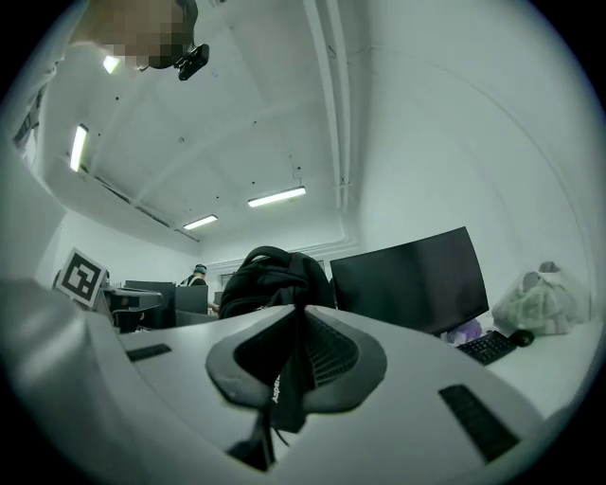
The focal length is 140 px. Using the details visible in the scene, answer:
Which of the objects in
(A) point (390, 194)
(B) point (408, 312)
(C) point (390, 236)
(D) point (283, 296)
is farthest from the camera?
(C) point (390, 236)

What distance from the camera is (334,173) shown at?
2.170 m

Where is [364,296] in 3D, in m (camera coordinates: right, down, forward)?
(0.221, 0.206, 0.477)

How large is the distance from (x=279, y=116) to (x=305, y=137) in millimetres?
539

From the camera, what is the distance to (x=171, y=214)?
10.697 ft

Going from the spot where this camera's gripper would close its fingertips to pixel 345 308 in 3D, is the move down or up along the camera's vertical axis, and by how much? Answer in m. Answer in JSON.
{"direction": "down", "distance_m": 0.202}

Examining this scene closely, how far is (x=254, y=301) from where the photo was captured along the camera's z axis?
0.343 meters

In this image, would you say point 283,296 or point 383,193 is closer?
point 283,296

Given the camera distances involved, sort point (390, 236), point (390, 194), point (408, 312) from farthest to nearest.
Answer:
point (390, 236), point (390, 194), point (408, 312)

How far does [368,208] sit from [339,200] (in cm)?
71.7

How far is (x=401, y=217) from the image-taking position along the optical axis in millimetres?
1289

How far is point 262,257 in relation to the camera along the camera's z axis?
37.3 centimetres

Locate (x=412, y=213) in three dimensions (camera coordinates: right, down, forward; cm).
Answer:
(97.5, -23.2, 108.8)

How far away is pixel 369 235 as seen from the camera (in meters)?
2.564

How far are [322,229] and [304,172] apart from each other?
1413 mm

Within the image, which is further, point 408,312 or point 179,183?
point 179,183

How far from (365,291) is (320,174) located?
2.801 m

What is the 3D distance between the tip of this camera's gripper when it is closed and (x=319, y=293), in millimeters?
248

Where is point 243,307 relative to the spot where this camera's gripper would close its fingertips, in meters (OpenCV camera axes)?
(-0.147, 0.123, 0.228)

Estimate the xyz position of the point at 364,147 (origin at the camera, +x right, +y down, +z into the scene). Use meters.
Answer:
(0.884, -1.344, 1.781)

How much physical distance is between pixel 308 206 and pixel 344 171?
165.5cm

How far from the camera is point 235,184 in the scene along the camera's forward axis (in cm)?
280.5

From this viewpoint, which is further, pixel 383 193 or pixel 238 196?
pixel 238 196

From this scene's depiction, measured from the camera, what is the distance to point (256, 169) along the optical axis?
2.539 meters

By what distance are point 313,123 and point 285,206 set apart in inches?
83.33

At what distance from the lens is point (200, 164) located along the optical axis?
84.71 inches

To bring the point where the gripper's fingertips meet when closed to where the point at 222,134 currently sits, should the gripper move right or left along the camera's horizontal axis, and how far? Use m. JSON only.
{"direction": "left", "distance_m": 1.267}
